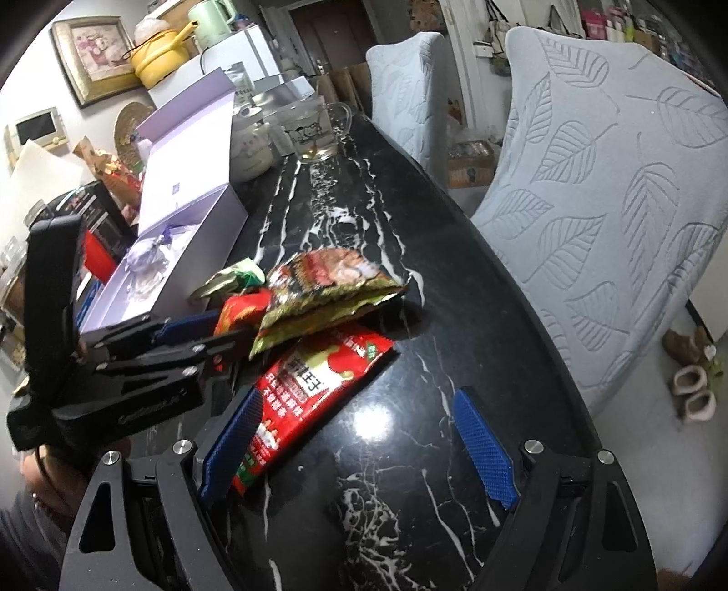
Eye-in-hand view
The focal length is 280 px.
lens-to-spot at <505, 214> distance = 41.6 cm
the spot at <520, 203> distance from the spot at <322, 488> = 46.7 cm
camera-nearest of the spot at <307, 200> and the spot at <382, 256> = the spot at <382, 256>
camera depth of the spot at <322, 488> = 12.9 cm
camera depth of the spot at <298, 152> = 41.1 cm
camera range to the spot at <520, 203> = 38.0 cm
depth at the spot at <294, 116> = 35.7 cm
